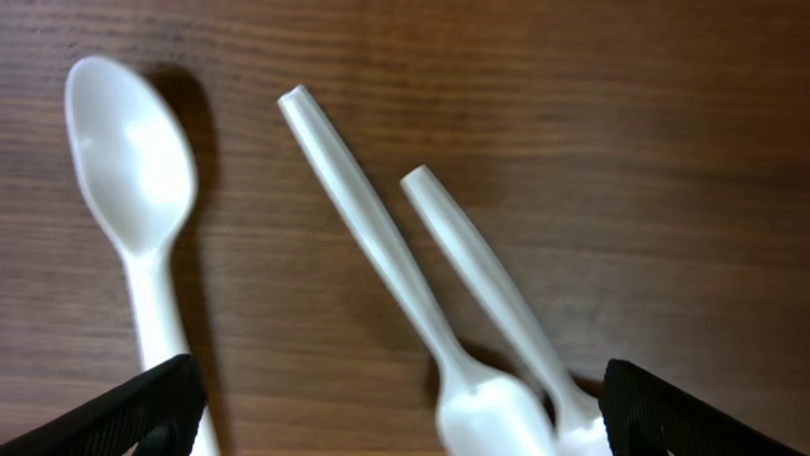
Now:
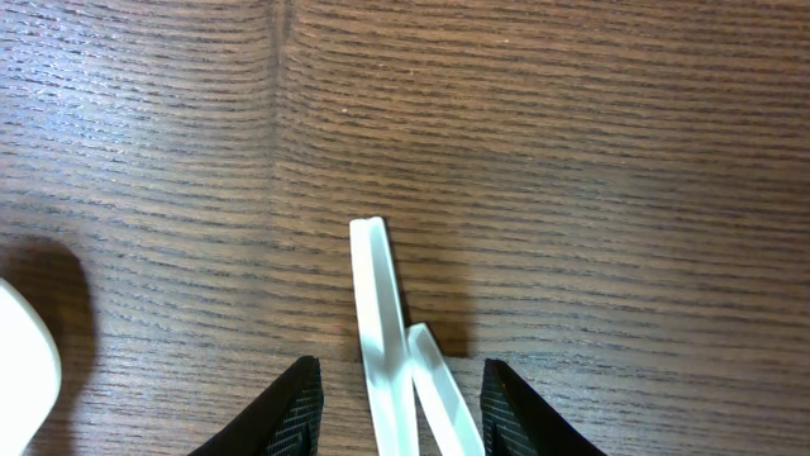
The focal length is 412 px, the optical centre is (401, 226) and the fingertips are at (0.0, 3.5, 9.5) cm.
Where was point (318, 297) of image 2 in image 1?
[402, 109]
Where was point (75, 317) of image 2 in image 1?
[200, 136]
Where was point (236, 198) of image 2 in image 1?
[334, 18]
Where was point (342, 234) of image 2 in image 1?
[423, 50]
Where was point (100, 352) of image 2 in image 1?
[221, 169]
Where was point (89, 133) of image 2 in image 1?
out of view
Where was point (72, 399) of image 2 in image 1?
[200, 214]
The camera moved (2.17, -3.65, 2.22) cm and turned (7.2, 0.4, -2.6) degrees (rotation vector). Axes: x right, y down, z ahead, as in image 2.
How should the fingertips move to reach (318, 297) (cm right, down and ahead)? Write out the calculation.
Match in image 1: (402, 109)
Lens distortion: small
Corrected for the turn = (402, 109) rotated by (-7.2, -0.4, 2.6) degrees = (403, 163)
Parallax in y = 163 - 297 = -134 px
Pixels from centre = 163 - 226 = -63 px
Depth = (focal length * move down - pixels from centre * move ahead) / parallax = (412 * (-3.65) - (-63) * 2.22) / (-134) = (-1503.8 - (-139.86)) / (-134) = -1363.94 / (-134) = 10.2 cm
Right of the camera = (x - centre x) * depth / focal length = (318 - 401) * 10.2 / 412 = -2.1 cm
Down from the camera = (y - centre y) * depth / focal length = (297 - 226) * 10.2 / 412 = 1.8 cm
Offset = (right, down, depth) - fingertips = (-2.1, 1.8, 10.2) - (0.0, 3.5, 9.5) = (-2.1, -1.7, 0.7) cm
Is that point where the fingertips would close? maybe
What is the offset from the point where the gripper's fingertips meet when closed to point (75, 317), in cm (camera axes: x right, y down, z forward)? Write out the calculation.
Match in image 1: (200, 136)
Lens distortion: small
Corrected for the turn = (200, 136) rotated by (-7.2, -0.4, 2.6) degrees = (204, 180)
Parallax in y = 180 - 317 = -137 px
Pixels from centre = 180 - 226 = -46 px
Depth = (focal length * move down - pixels from centre * move ahead) / parallax = (412 * (-3.65) - (-46) * 2.22) / (-137) = (-1503.8 - (-102.12)) / (-137) = -1401.68 / (-137) = 10.2 cm
Right of the camera = (x - centre x) * depth / focal length = (75 - 401) * 10.2 / 412 = -8.1 cm
Down from the camera = (y - centre y) * depth / focal length = (317 - 226) * 10.2 / 412 = 2.3 cm
Offset = (right, down, depth) - fingertips = (-8.1, 2.3, 10.2) - (0.0, 3.5, 9.5) = (-8.1, -1.2, 0.7) cm
Is that point where the fingertips would close? no
